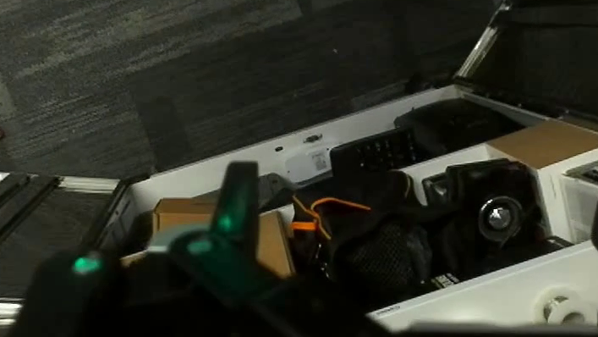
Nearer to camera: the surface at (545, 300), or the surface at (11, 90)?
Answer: surface at (545, 300)
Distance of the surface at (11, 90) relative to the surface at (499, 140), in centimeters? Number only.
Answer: 122.3
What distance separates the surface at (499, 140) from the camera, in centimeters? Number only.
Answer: 103.7
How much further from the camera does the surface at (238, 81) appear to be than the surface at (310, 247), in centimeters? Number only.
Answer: 76.3
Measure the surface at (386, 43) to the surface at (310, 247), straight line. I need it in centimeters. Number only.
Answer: 93.2
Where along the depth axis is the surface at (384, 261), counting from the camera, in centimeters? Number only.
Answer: 83.5
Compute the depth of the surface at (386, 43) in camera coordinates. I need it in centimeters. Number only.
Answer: 166.8
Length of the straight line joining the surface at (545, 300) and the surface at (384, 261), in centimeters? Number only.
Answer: 23.2
